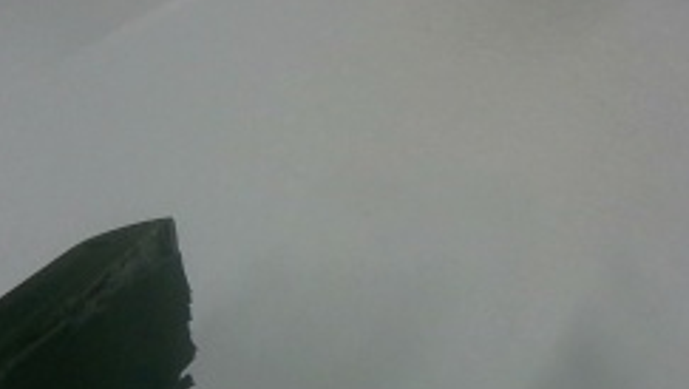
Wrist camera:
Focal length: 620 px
please estimate depth for pixel (367,89)
a: 16.5 inches b: 30.4 inches c: 9.0 inches d: 4.9 inches
c
What's the length of the vector from pixel (375,29) to pixel (446,168)?
a: 1.5 inches b: 3.1 inches
b
Distance of pixel (446,168) from the lens?
a: 8.0 inches b: 5.2 inches c: 3.4 inches d: 2.2 inches
a
Report the depth value at pixel (94,362).
a: 2.8 inches b: 1.6 inches c: 1.0 inches d: 4.7 inches
a
I'd like to know the distance between pixel (94,362) and pixel (367,89).
a: 18.6 inches b: 6.8 inches c: 11.2 inches d: 4.1 inches
b
